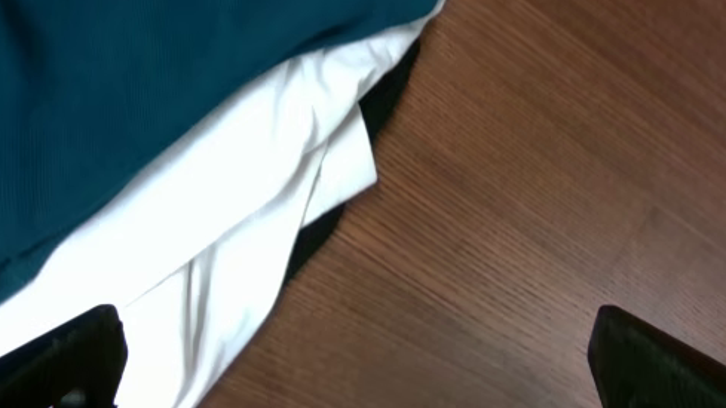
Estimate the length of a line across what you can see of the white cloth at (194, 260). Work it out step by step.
Physical span ~ 7.3 cm
Opposite edges: (130, 184), (254, 330)
Span in pixels = sqrt((254 - 130)**2 + (330 - 184)**2) = 192 px
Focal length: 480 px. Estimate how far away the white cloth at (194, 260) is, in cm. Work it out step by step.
Distance from the camera = focal length * physical span / span in pixels = 480 * 7.3 / 192 = 18.2 cm
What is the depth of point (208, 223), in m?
0.17
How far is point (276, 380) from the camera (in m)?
0.20
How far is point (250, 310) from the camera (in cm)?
18.6
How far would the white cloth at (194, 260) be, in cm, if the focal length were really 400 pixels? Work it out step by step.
Distance from the camera = focal length * physical span / span in pixels = 400 * 7.3 / 192 = 15.2 cm
